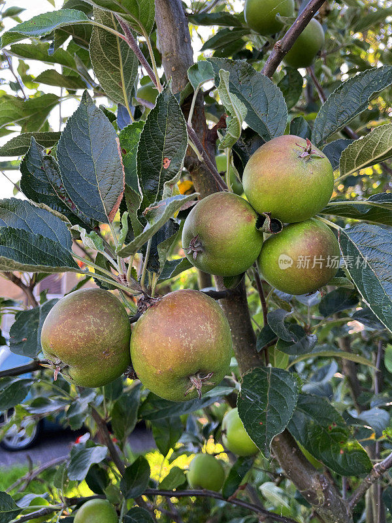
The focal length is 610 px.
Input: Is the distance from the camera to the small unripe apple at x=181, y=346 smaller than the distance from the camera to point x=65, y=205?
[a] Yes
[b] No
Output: [a]
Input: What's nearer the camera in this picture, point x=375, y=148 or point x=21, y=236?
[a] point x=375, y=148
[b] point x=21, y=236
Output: [b]
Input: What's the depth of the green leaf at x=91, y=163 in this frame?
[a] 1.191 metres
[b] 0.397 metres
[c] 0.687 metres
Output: [b]
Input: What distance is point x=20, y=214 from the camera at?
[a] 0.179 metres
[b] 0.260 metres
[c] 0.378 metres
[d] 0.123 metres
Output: [c]
